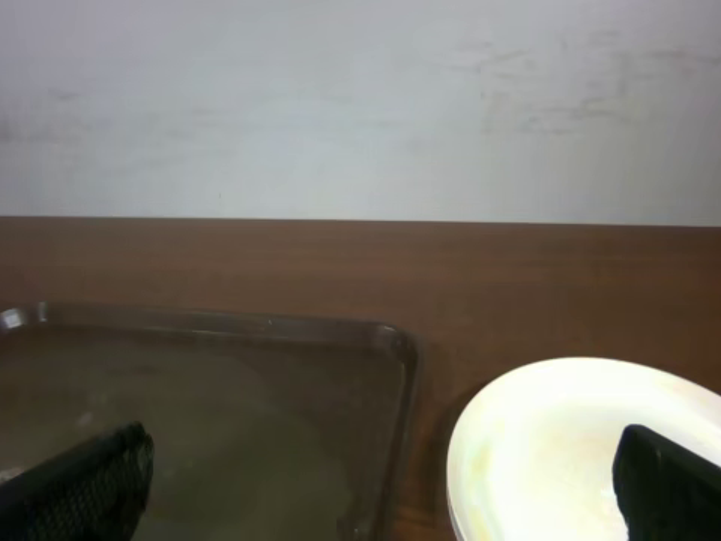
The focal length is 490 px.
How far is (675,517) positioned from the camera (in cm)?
7.5

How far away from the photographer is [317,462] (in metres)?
0.304

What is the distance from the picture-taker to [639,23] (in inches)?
18.86

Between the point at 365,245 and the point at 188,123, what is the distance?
0.284 metres

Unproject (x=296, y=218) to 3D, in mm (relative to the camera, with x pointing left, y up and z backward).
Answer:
(86, 71, -670)

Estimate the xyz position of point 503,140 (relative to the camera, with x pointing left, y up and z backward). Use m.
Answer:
(-0.169, 0.153, -0.565)

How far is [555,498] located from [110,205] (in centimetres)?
69.4

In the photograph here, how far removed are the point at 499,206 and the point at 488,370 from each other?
11.50 inches

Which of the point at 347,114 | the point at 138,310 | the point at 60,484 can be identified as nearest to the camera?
the point at 60,484

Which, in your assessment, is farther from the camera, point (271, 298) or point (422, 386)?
point (271, 298)

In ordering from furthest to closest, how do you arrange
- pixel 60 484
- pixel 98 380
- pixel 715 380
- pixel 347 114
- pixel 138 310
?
pixel 347 114
pixel 138 310
pixel 98 380
pixel 715 380
pixel 60 484

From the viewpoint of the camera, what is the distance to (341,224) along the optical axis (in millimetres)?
643

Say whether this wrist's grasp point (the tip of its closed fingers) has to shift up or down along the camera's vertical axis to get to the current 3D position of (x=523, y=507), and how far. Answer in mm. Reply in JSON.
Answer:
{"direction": "down", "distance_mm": 93}

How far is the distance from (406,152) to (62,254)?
45.0cm

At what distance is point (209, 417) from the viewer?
34.7 centimetres

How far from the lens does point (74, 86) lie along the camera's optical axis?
0.644 meters

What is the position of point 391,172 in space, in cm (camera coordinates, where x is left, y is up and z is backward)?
(-4.0, 12.4, -61.2)

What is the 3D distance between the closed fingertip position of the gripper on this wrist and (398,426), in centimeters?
24.1

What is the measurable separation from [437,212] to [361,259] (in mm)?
138

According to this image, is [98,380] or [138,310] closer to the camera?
[98,380]

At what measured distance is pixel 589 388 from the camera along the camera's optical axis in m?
0.314

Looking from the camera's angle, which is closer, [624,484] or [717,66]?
[624,484]

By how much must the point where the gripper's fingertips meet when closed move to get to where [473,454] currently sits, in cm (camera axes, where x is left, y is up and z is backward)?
(-6.2, -7.2, -18.4)

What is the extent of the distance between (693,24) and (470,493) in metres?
0.502

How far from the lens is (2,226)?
2.394ft

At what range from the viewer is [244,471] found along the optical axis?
30.4cm

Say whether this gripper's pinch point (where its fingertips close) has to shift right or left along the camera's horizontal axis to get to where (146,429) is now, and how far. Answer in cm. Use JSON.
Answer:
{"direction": "left", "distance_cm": 15.1}
